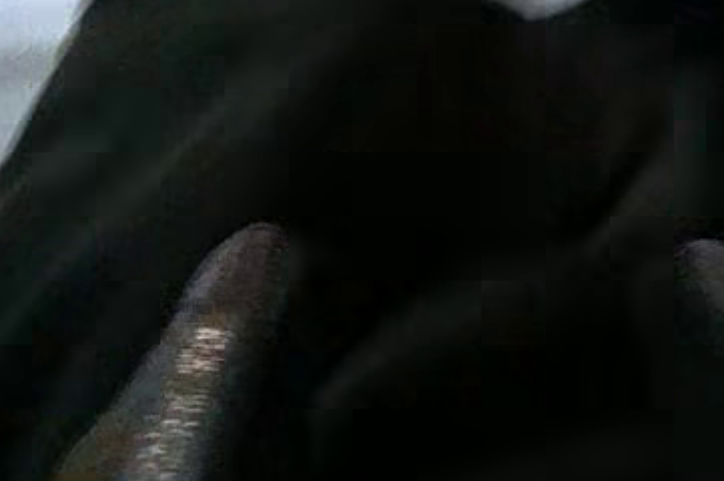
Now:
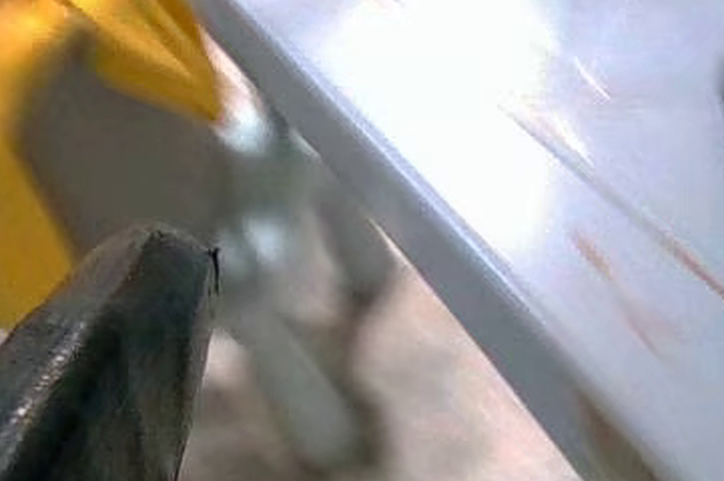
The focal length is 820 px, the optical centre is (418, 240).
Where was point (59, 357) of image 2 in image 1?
on the gripper
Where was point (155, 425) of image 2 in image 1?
on the gripper
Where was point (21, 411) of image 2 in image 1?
on the gripper
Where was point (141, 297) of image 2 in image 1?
on the gripper
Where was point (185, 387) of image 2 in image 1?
on the gripper
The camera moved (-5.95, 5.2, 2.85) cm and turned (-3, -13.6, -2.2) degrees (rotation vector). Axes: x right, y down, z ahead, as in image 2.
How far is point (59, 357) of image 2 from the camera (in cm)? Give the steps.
In image 1: it moves with the camera, so can't triangulate
Depth: about 6.7 cm
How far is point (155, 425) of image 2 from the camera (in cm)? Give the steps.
In image 1: it moves with the camera, so can't triangulate
Depth: about 7.9 cm
